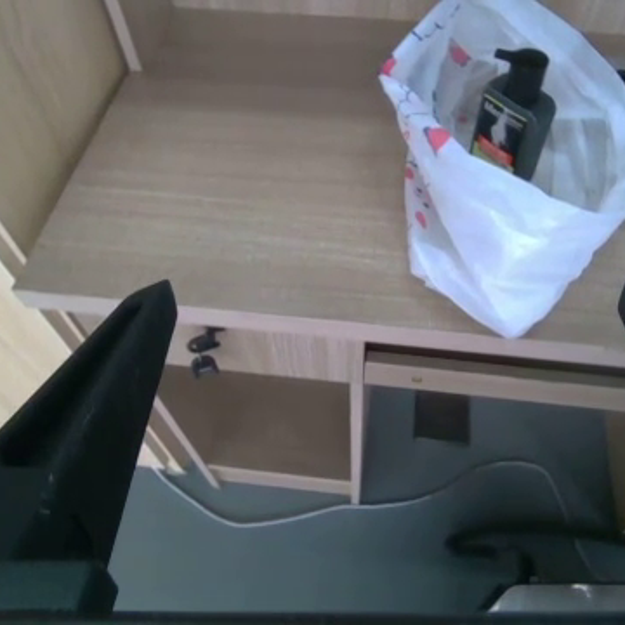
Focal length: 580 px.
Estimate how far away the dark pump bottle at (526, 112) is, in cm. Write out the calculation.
Real size ≈ 6.4 cm
Endpoints: (483, 100), (551, 120)
Size in pixels = √((551 - 483)² + (120 - 100)²) = 71 px
Distance = focal length · real size / size in pixels = 580 · 6.4 / 71 = 52.3 cm
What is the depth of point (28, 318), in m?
0.65
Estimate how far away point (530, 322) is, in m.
0.47
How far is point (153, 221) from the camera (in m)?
0.56
